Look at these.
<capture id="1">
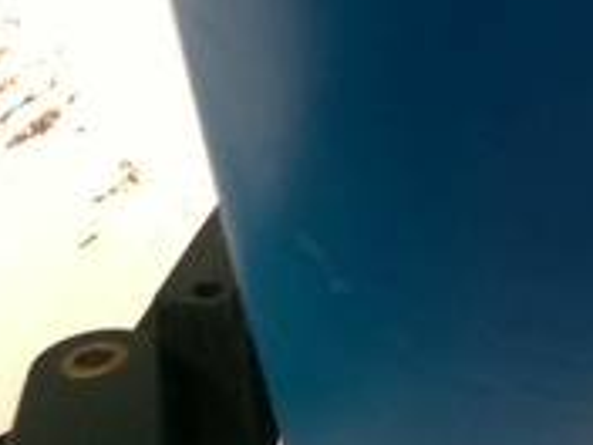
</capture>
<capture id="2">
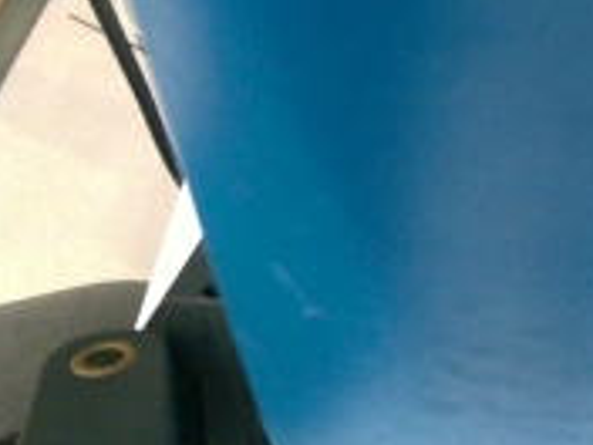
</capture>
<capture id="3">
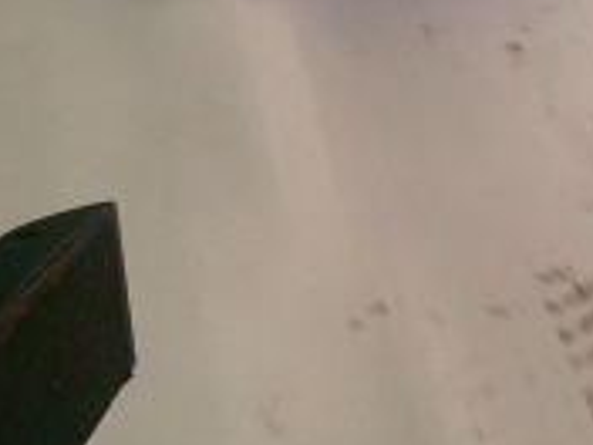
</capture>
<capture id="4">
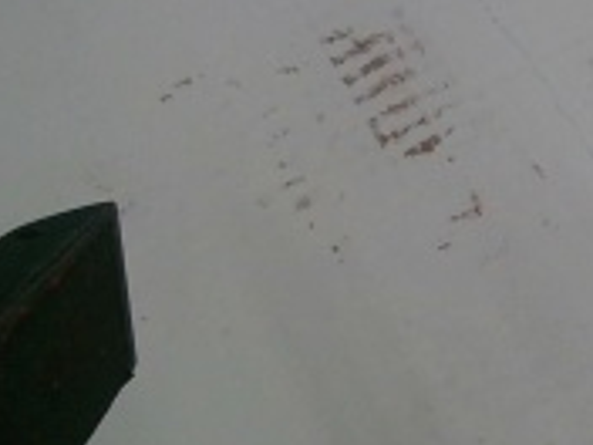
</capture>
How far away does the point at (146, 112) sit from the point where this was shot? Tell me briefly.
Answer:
Approximately 31.1 cm.
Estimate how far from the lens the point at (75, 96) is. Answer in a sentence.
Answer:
The point at (75, 96) sits about 31.7 cm away.
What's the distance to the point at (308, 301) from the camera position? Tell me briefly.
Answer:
Looks like 27.3 cm.
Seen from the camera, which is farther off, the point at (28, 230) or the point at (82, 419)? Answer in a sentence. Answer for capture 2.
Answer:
The point at (28, 230) is farther.
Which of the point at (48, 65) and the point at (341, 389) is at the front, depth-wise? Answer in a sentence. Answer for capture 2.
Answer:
The point at (341, 389) is nearer.
